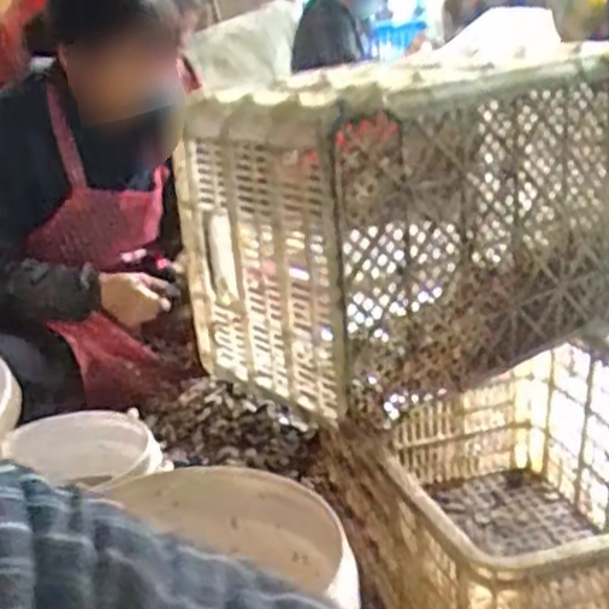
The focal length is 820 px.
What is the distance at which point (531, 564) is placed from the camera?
77.9 centimetres

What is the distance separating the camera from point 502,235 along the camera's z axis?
1.032m

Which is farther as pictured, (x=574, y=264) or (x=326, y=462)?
(x=326, y=462)

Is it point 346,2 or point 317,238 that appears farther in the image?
point 346,2

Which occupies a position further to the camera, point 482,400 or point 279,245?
point 482,400

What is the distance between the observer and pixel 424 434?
141.2 cm

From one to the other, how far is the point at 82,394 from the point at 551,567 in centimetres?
106.8

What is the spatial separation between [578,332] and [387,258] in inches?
16.78

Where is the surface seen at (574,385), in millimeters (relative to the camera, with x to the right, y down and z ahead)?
(446, 136, 1375)

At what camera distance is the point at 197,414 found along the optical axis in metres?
1.358

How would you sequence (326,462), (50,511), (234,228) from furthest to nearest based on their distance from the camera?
(326,462) > (234,228) > (50,511)

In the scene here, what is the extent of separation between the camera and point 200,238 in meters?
1.106

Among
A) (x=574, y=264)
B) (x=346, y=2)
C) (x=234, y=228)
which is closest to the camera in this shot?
(x=234, y=228)

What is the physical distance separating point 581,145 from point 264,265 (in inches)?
17.62

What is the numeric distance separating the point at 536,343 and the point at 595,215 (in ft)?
0.638

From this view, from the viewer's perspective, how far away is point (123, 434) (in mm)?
1157

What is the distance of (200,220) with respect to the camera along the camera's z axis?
1.085m

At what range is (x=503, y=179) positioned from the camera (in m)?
1.024

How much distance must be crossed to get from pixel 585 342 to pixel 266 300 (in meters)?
0.506

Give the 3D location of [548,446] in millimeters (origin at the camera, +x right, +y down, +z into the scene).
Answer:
(429, 251, 1449)

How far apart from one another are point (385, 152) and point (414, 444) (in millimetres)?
702

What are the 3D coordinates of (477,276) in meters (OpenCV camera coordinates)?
(0.213, -0.033, 1.023)

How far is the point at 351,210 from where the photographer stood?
87.1 centimetres
